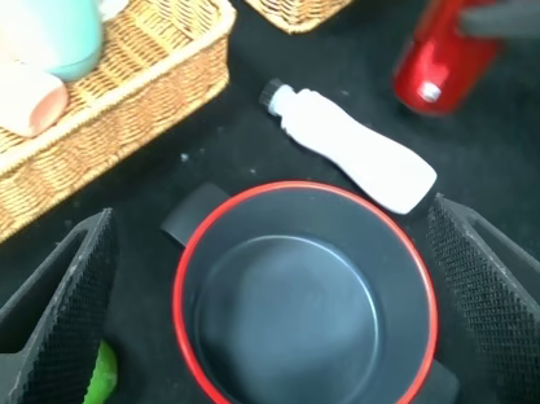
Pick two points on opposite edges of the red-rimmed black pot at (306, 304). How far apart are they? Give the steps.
Actual size ≈ 14.4 cm
Edge pixels: (173, 322), (436, 310)
Size in the image = √((436 - 173)² + (322 - 310)²) = 263 px
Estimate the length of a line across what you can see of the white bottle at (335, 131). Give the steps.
Actual size ≈ 15.0 cm
Edge pixels: (271, 83), (423, 198)
Size in the image = √((423 - 271)² + (198 - 83)²) = 191 px
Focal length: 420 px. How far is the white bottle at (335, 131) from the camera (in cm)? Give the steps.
Depth = focal length × actual size / size in the image = 420 × 15.0 / 191 = 33.0 cm
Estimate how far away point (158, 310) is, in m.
0.289
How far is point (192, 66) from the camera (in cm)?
31.6
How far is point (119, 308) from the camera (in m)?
0.288
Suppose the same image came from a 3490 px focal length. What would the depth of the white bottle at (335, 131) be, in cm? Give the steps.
Depth = focal length × actual size / size in the image = 3490 × 15.0 / 191 = 274.1 cm
